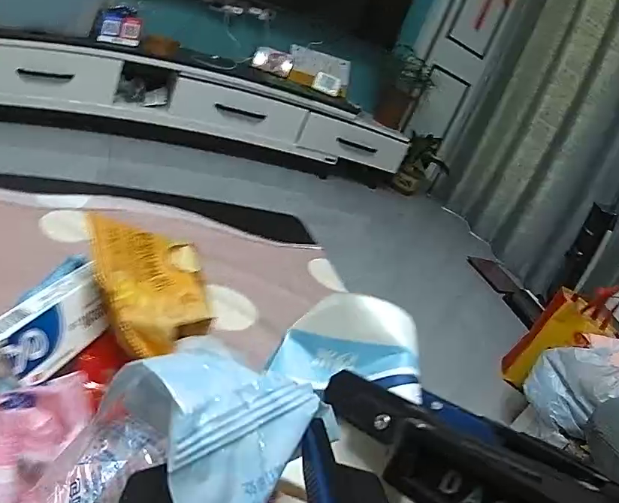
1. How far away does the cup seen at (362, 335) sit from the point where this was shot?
Somewhere near 19.5 centimetres.
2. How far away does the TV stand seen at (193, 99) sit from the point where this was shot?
Somewhere near 184.2 centimetres.
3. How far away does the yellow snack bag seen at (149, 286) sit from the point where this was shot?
Somewhere near 32.9 centimetres.
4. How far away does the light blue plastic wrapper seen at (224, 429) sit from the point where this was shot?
Somewhere near 9.9 centimetres.
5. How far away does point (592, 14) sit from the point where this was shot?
Somewhere near 201.0 centimetres.
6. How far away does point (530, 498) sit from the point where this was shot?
Somewhere near 8.5 centimetres.
